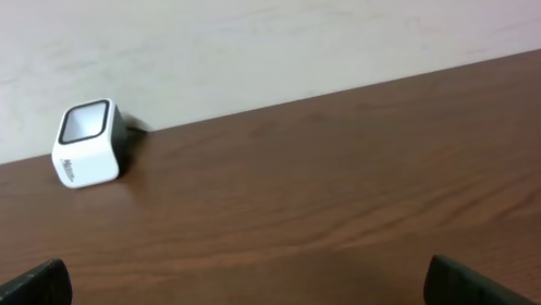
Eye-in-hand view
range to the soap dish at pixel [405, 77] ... soap dish not found
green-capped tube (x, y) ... not found
Distance (the wall at pixel [246, 22], the surface at [486, 205]) ... 15.3 inches
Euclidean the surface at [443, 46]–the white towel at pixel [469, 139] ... not in the image
